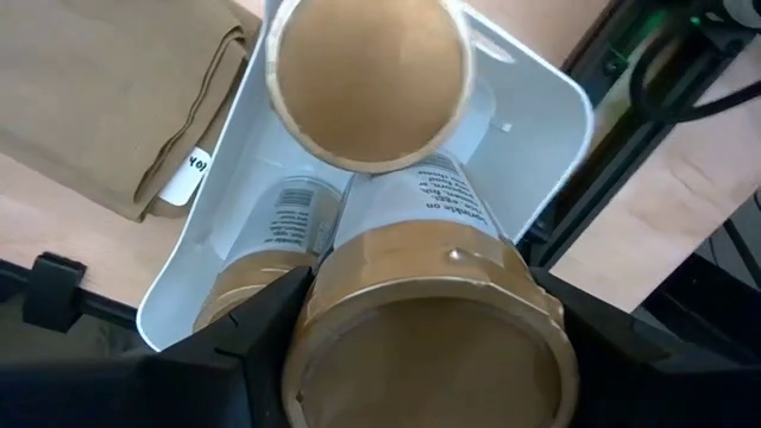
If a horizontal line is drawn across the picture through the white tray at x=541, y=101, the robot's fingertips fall below it.
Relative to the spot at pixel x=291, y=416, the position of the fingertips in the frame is higher.
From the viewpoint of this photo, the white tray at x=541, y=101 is 7 in away.
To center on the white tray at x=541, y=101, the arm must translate right.
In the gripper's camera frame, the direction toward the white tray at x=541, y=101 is up.
